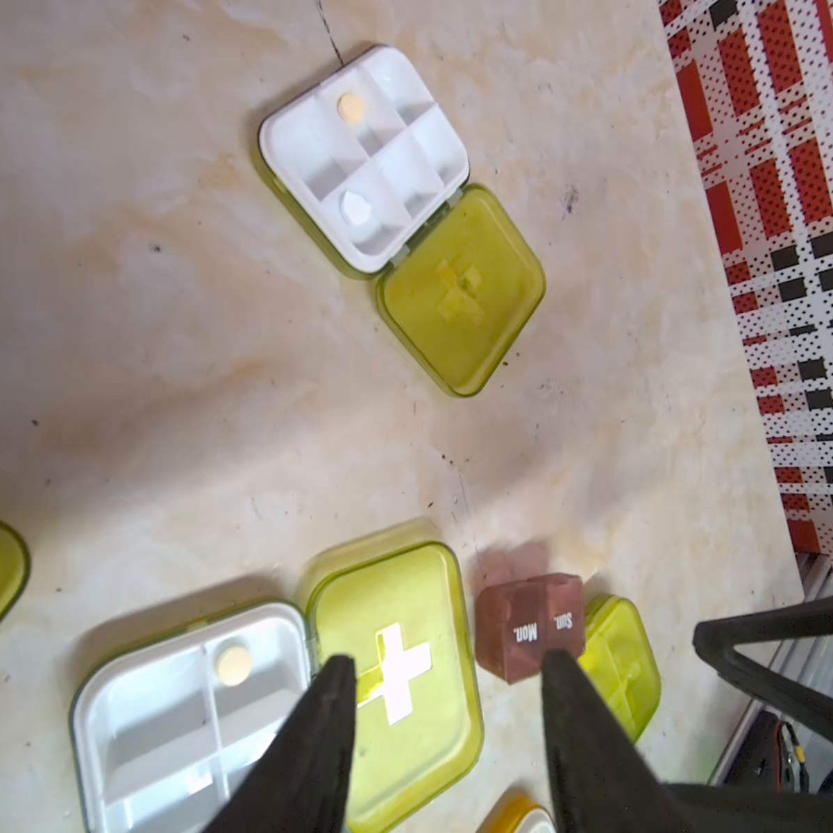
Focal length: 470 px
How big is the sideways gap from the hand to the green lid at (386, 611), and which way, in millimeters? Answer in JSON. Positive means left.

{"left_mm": 25}

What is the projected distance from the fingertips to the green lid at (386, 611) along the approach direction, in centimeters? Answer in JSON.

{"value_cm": 8.2}

